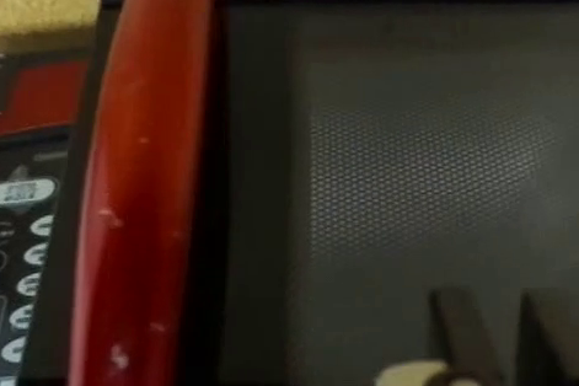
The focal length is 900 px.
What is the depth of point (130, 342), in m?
0.200
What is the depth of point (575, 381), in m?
0.142
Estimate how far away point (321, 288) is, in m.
0.254
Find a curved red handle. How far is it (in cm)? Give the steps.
Position in the image: (138, 203)
Edge pixels: (80, 215), (190, 228)
Apparent size = sqrt((190 - 80)^2 + (228 - 215)^2) = 111 px
Actual size: about 2.6 cm
Depth = focal length * actual size / apparent size = 900 * 2.6 / 111 = 21.1 cm
